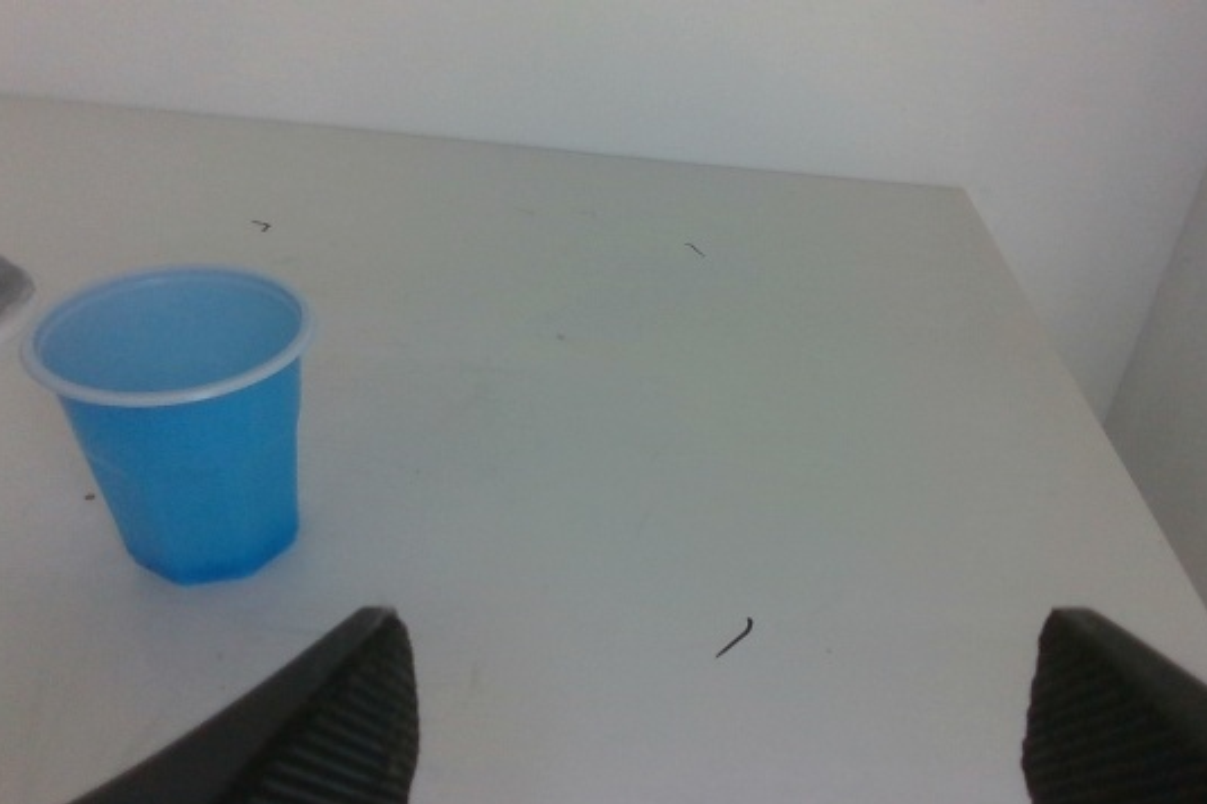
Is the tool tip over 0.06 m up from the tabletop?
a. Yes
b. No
a
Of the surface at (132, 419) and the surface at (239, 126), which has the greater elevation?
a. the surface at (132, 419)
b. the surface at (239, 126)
a
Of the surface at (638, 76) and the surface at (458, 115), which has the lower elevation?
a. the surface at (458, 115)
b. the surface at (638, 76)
a
